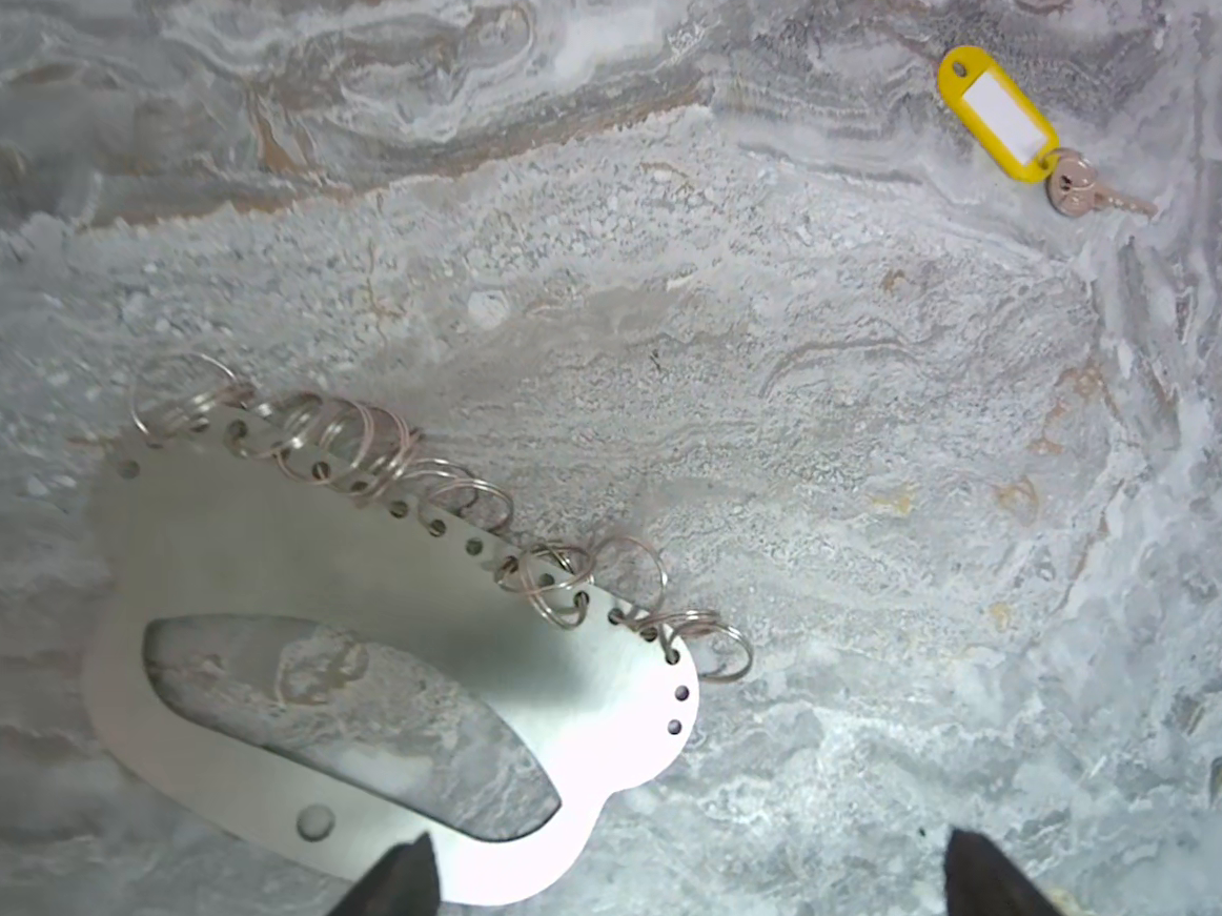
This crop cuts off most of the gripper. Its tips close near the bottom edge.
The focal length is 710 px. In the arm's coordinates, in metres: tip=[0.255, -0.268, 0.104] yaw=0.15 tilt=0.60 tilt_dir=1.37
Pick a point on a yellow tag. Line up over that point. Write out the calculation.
Yellow tag: at (1011, 127)
Where the gripper would land: (600, 712)
Offset right in the picture ≈ 0.130 m
Offset up in the picture ≈ 0.164 m
Picture right, in the arm's axes = (cos(yaw), sin(yaw)) = (cos(0.15), sin(0.15)) = (0.989, 0.149)
Picture up, in the arm's axes = (-sin(yaw), cos(yaw)) = (-0.149, 0.989)
Move = offset right × picture right + offset up × picture up = 0.130 × (0.989, 0.149) + 0.164 × (-0.149, 0.989) = (0.104, 0.182) m
New position = tip + move = (0.255, -0.268) + (0.104, 0.182) = (0.359, -0.086) m
Length of the move = √(0.104² + 0.182²) = 0.210 m
Lined up to begin with (within 0.02 m)? 0.210 ≥ 0.02, so no
